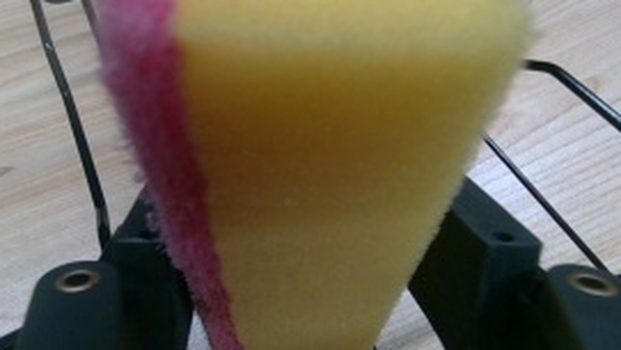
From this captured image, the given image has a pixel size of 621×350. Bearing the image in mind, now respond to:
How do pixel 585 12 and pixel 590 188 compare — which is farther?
pixel 585 12

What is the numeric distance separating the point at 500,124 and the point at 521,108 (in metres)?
0.01

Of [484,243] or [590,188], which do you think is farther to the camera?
[590,188]

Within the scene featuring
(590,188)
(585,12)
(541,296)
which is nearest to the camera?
(541,296)

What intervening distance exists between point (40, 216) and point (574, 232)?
197 millimetres

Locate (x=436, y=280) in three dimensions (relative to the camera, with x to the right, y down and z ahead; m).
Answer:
(0.022, 0.019, 0.092)

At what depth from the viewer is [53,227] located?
17.6 cm

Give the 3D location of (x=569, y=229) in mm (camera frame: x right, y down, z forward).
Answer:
(93, 20, 191)

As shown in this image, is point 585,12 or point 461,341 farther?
point 585,12

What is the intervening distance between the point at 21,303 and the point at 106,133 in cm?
7.5

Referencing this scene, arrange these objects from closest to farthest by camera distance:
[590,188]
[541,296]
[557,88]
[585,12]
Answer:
[541,296] < [590,188] < [557,88] < [585,12]

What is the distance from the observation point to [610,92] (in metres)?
0.23

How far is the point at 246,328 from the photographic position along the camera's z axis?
86 millimetres

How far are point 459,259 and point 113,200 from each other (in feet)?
0.46

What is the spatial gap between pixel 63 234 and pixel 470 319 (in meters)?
0.15

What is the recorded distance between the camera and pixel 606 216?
0.20 meters

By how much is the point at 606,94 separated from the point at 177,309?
0.735ft

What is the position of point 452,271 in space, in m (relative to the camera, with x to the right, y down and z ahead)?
(0.023, 0.016, 0.087)

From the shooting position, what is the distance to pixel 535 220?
0.19 m

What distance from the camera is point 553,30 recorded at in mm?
255

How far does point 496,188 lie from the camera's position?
20.3cm

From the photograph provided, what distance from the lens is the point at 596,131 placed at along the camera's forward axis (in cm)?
22.1

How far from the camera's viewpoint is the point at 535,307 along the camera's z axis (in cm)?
7.5
